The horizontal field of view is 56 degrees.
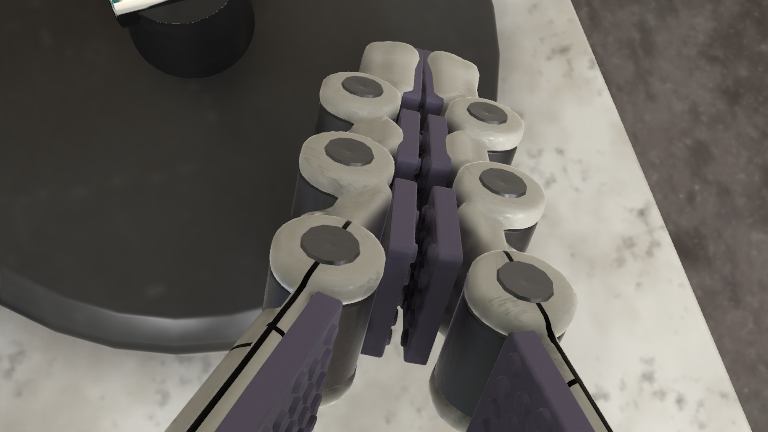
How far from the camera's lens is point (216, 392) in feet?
0.23

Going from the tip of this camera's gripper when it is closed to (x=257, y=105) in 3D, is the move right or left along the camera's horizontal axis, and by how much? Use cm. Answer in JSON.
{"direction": "left", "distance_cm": 3.8}

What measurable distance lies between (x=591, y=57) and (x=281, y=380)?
18.0 cm

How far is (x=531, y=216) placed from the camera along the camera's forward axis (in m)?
0.11

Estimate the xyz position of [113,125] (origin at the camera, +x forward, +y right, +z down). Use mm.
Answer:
(179, -68, -23)

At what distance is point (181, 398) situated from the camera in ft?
0.62

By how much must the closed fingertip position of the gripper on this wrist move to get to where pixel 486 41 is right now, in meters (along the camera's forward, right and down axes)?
(0.053, 0.023, -0.031)

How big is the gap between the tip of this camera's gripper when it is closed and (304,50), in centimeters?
5.5

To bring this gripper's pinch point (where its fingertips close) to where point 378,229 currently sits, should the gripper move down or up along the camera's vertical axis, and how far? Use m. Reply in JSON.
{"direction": "down", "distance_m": 0.020}

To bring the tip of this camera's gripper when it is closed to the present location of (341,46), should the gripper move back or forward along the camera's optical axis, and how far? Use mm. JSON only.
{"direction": "forward", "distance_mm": 43}

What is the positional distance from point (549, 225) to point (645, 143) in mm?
991

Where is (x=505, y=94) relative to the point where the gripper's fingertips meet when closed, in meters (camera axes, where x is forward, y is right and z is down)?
(0.069, 0.031, -0.019)

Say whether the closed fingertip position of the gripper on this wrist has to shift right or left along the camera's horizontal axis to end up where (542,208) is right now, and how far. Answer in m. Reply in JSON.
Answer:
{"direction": "right", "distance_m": 0.019}

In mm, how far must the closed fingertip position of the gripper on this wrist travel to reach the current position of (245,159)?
53

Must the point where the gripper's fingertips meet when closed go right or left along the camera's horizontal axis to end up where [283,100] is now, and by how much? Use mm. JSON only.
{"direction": "left", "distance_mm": 32}

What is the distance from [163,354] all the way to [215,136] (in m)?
0.06

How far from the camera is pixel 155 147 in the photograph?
180mm

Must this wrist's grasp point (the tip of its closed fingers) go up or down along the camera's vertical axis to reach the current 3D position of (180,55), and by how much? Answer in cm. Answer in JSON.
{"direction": "up", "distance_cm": 2.0}

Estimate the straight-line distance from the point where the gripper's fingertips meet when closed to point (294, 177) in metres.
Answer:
0.05

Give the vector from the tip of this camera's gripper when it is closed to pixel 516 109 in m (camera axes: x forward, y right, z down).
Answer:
(0.068, 0.034, -0.014)
